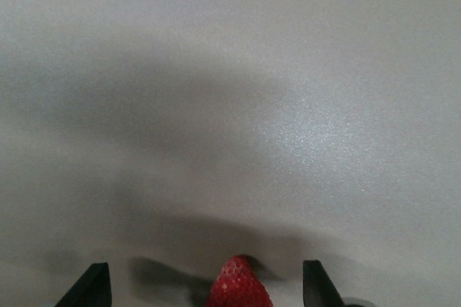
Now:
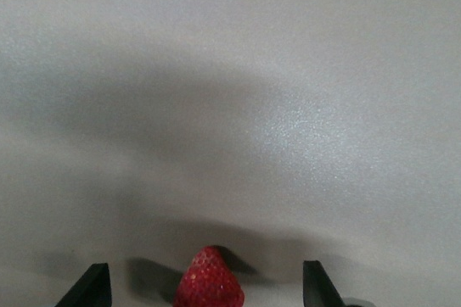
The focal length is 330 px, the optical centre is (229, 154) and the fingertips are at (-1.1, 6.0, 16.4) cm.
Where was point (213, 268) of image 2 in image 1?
[243, 278]
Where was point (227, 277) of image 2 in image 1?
[257, 287]
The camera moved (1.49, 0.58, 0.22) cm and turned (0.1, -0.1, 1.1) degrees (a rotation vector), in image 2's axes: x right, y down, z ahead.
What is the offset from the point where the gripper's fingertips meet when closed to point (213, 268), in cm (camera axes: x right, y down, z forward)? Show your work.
Match in image 1: (243, 278)
Lens distortion: small
Corrected for the turn = (243, 278) rotated by (-0.1, 0.1, -1.1) degrees = (246, 278)
Parallax in x = 246 - 213 = 33 px
Pixels from centre = 246 - 229 = 17 px
Depth = (focal length × move right - pixels from centre × move ahead) / parallax = (330 × 1.49 - 17 × 0.22) / 33 = (491.7 - 3.74) / 33 = 487.96 / 33 = 14.8 cm
Right of the camera = (x - centre x) × depth / focal length = (213 - 229) × 14.8 / 330 = -0.7 cm
Down from the camera = (y - centre y) × depth / focal length = (268 - 154) × 14.8 / 330 = 5.1 cm
Offset = (right, down, depth) - fingertips = (-0.7, 5.1, 14.8) - (-1.1, 6.0, 16.4) = (0.4, -0.9, -1.6) cm
Would closing now pinch that exact spot? maybe
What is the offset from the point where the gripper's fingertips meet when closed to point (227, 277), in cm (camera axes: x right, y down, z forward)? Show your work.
Match in image 1: (257, 287)
Lens distortion: small
Corrected for the turn = (257, 287) rotated by (-0.1, 0.1, -1.1) degrees = (260, 287)
Parallax in x = 260 - 227 = 33 px
Pixels from centre = 260 - 229 = 31 px
Depth = (focal length × move right - pixels from centre × move ahead) / parallax = (330 × 1.49 - 31 × 0.22) / 33 = (491.7 - 6.82) / 33 = 484.88 / 33 = 14.7 cm
Right of the camera = (x - centre x) × depth / focal length = (227 - 229) × 14.7 / 330 = -0.1 cm
Down from the camera = (y - centre y) × depth / focal length = (277 - 154) × 14.7 / 330 = 5.5 cm
Offset = (right, down, depth) - fingertips = (-0.1, 5.5, 14.7) - (-1.1, 6.0, 16.4) = (1.0, -0.5, -1.7) cm
Would closing now pinch that exact spot? yes
